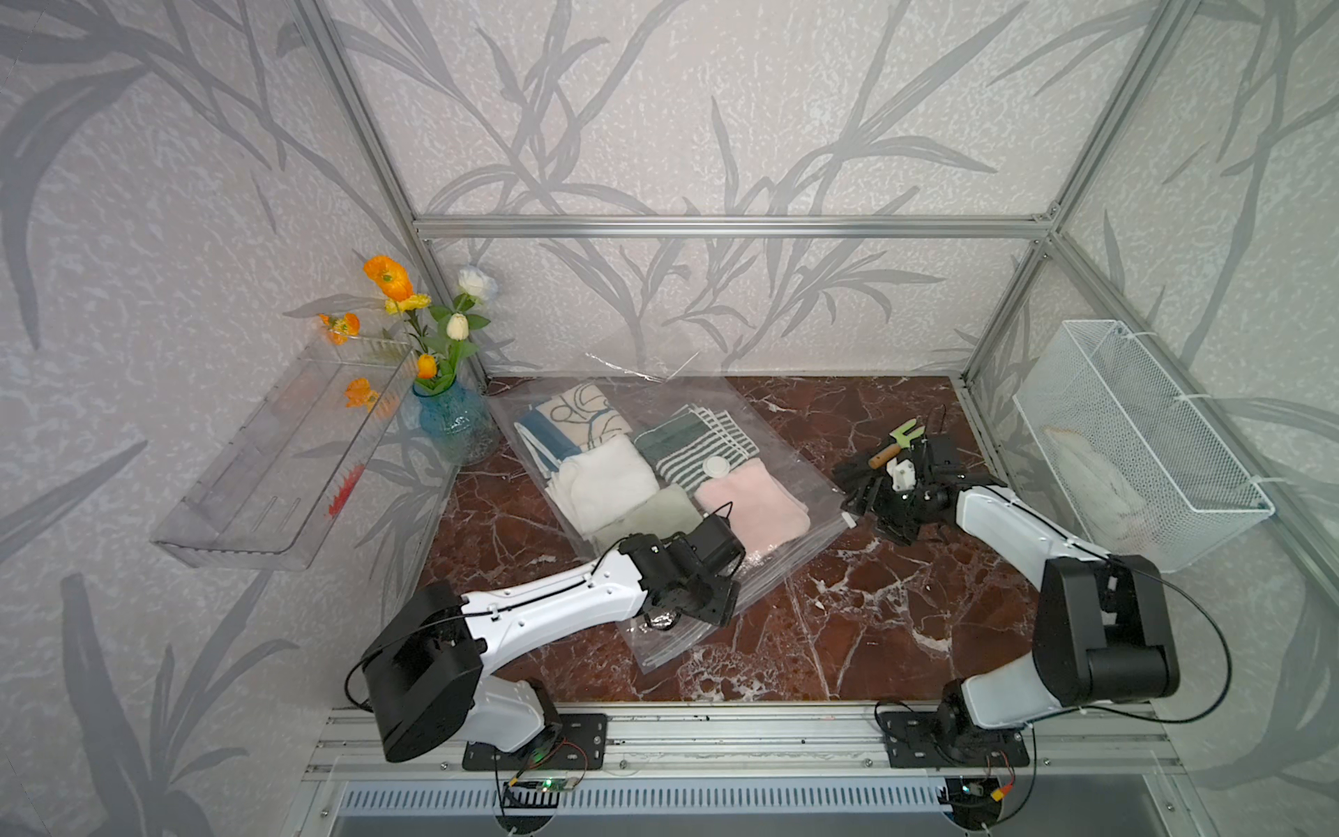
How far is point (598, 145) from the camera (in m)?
0.874
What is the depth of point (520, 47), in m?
0.765
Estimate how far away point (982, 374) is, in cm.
123.4
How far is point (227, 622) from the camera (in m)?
0.613
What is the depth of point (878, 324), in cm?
118.0
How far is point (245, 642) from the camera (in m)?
0.641
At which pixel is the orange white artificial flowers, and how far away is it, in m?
(451, 326), 0.902 m
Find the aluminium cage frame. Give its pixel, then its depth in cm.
(1040, 223), 95.2 cm
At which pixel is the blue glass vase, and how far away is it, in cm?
(457, 425), 99.1 cm
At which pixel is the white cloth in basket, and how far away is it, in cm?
(1114, 511), 74.6 cm
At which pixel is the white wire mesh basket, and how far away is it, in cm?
(1180, 494), 59.6 cm
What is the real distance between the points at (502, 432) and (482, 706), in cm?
66.7
